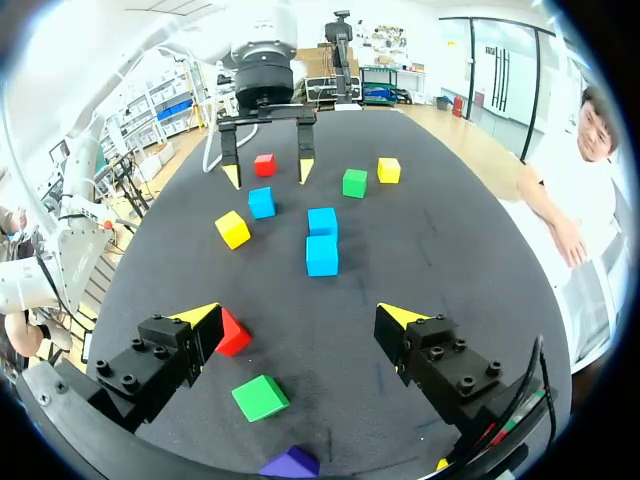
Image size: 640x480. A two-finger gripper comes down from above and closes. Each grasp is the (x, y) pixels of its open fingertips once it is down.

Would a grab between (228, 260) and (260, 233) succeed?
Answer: No

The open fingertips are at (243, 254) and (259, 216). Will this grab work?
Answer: No

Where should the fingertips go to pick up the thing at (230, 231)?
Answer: [[217, 245], [251, 223]]

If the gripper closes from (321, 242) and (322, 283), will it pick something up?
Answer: Yes

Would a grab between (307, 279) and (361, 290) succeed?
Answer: No

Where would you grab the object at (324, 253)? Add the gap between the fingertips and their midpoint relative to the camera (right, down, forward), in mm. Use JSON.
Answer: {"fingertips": [[298, 262], [347, 259]], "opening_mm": 51, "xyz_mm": [18, 30, 219]}

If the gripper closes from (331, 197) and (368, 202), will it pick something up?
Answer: No

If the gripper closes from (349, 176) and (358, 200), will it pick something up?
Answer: Yes

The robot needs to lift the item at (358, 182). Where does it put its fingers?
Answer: [[338, 184], [372, 190]]

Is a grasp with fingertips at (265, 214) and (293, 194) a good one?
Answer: No

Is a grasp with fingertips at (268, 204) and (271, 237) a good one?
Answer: No

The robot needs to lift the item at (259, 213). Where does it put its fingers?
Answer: [[245, 211], [281, 203]]

